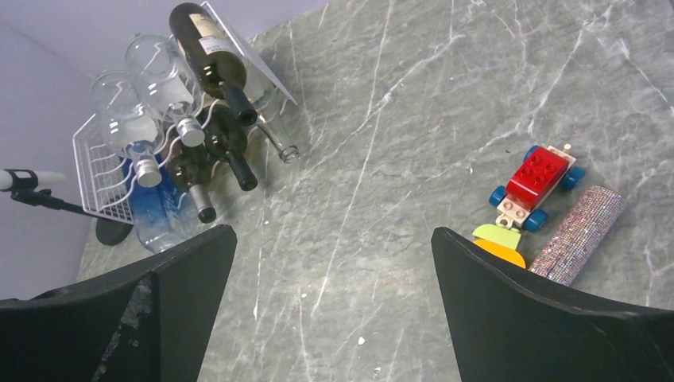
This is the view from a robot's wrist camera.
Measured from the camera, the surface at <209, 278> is 4.9 inches away.
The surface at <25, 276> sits 27.8 inches from the camera.
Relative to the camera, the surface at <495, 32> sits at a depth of 20.1 inches.
